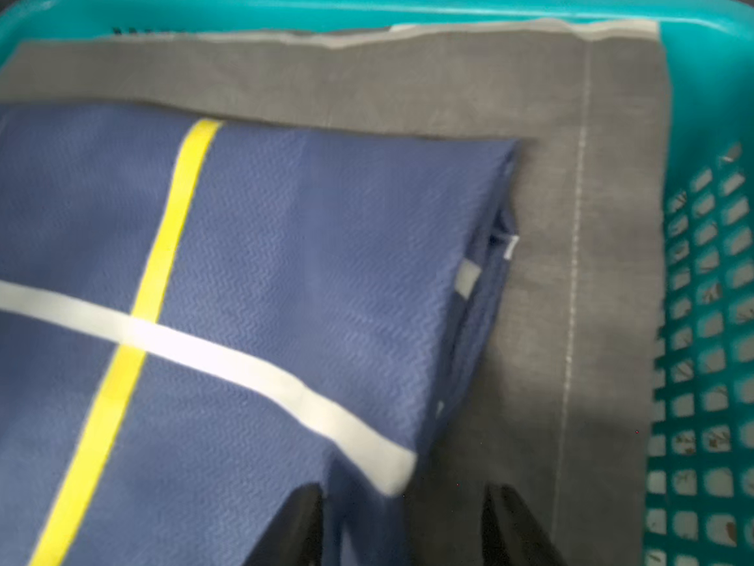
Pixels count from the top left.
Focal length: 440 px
How much should the claw move across and up or down to aim at the grey folded cloth at pixel (342, 77)? Report lengths in mm. Use a full sentence. Answer: Pointing the fingers straight at the grey folded cloth at pixel (342, 77) calls for a shift of 25 millimeters to the left and 74 millimeters up.
How much should the claw move across and up or down to aim at the pillowcase at pixel (206, 281)? Report lengths in mm. Use a full sentence. Answer: Pointing the fingers straight at the pillowcase at pixel (206, 281) calls for a shift of 56 millimeters to the left and 31 millimeters up.
Going 64 millimeters along the direction the fingers point: short of the grey folded cloth at pixel (342, 77) still? (Y/N) Answer: Y
What's the z-distance of the pillowcase at pixel (206, 281) from the camera? Report lengths in mm. Use a full sentence. Answer: The pillowcase at pixel (206, 281) sits 117 millimeters from the camera.
